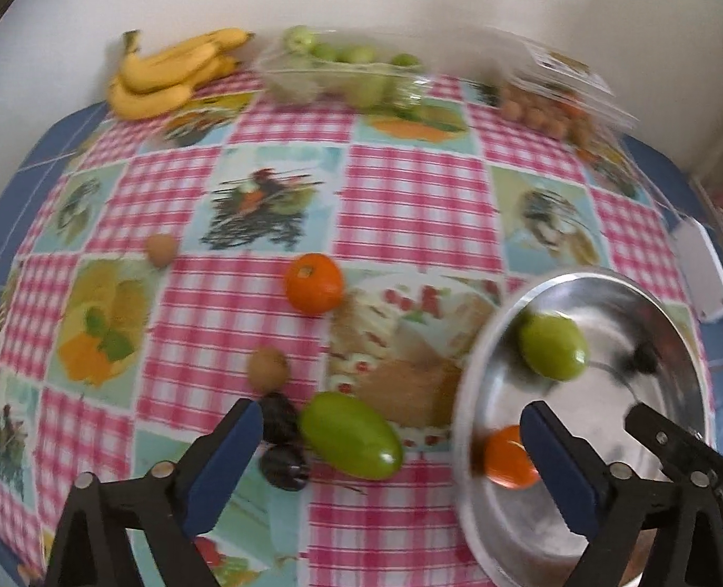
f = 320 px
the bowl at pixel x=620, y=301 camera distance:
19cm
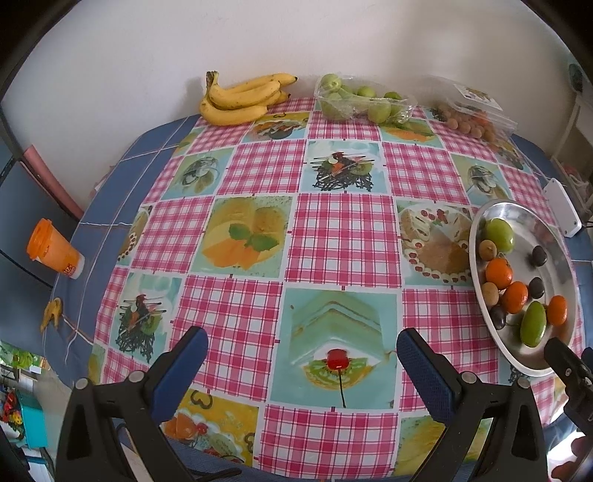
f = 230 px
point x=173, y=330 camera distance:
23cm
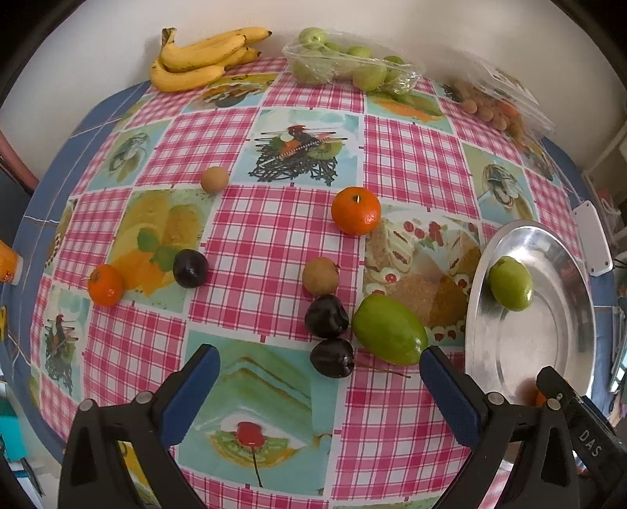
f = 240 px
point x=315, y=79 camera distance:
24cm
